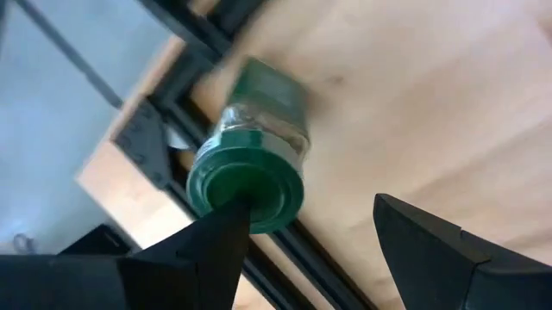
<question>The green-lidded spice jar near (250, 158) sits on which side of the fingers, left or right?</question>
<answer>left</answer>
